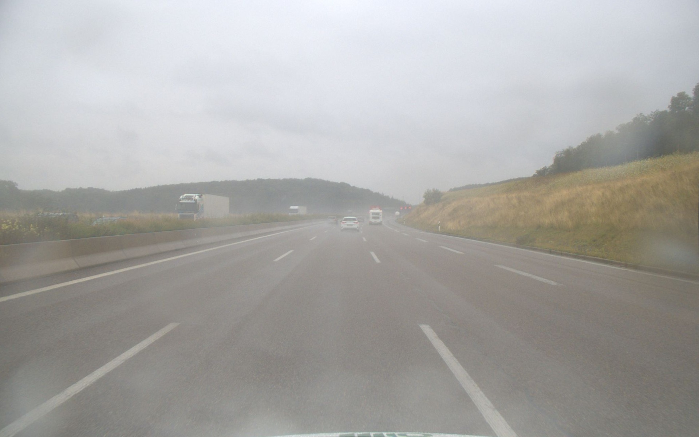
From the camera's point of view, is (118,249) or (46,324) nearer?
(46,324)

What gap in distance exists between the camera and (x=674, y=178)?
30761 mm

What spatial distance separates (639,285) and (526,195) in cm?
4212

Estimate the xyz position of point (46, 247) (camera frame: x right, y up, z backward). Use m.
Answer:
(-7.56, -0.76, -14.38)

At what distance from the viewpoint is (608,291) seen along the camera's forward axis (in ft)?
40.4

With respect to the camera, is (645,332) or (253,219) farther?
(253,219)

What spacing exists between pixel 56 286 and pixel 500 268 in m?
12.2

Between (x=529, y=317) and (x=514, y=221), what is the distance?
40.4 metres

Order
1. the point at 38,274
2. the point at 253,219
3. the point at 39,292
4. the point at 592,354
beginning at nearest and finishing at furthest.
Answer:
1. the point at 592,354
2. the point at 39,292
3. the point at 38,274
4. the point at 253,219

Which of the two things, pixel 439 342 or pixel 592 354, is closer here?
pixel 592 354

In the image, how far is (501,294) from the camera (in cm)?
1188

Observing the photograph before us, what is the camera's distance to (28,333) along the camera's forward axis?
25.7 ft

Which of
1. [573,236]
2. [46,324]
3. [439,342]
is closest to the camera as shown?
[439,342]

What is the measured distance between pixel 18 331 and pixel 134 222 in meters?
14.3

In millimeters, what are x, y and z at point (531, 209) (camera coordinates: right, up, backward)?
(14467, 430, -48171)

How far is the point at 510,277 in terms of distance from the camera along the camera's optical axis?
50.4 ft

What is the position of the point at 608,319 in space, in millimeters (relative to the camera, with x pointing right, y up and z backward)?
(3916, -1546, -9089)

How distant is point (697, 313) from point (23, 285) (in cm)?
1334

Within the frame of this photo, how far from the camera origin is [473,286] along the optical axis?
13.4 m

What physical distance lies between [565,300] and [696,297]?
2.86 meters

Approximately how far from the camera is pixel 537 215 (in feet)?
149

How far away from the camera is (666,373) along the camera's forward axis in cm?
595

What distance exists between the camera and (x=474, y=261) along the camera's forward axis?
20645 millimetres
